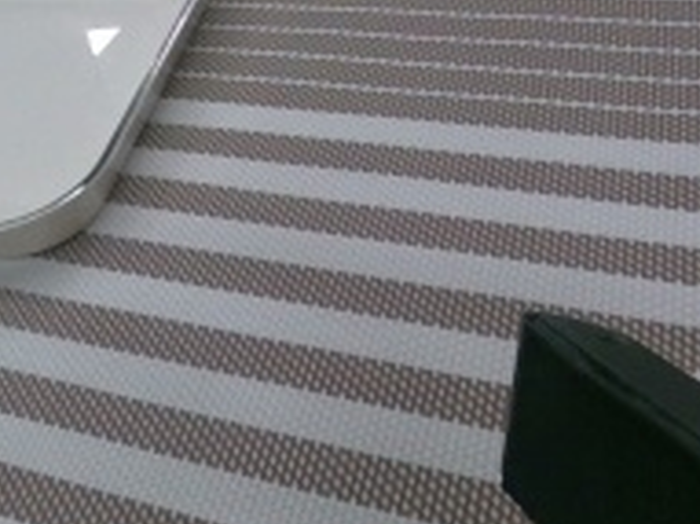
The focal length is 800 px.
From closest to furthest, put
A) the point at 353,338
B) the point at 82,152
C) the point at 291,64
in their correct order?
the point at 353,338
the point at 82,152
the point at 291,64

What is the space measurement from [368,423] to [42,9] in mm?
204

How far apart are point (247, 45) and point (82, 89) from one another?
0.179ft

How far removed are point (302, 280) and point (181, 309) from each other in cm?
3.0

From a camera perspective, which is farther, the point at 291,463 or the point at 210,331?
the point at 210,331

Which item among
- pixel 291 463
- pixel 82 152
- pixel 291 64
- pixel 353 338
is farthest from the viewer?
pixel 291 64

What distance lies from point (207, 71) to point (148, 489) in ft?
0.464

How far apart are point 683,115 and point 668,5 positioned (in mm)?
48

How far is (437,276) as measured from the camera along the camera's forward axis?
19.3cm

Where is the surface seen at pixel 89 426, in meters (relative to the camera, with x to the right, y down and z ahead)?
(-0.057, 0.036, 0.168)

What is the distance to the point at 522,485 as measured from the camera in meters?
0.101

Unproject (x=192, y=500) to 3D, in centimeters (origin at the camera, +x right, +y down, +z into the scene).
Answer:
(-3.2, 4.8, 15.7)

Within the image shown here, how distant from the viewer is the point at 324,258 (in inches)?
7.80

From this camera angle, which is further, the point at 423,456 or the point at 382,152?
the point at 382,152

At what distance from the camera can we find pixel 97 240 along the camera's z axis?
0.204 m

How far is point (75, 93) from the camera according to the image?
9.69 inches

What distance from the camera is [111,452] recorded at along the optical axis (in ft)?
0.537

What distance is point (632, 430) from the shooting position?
8.2cm

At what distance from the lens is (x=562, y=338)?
0.317ft

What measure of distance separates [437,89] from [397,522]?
129mm

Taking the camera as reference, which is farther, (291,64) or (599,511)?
(291,64)

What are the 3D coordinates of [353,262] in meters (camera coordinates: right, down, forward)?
(0.000, 0.000, 0.197)

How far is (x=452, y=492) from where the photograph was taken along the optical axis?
0.519 ft
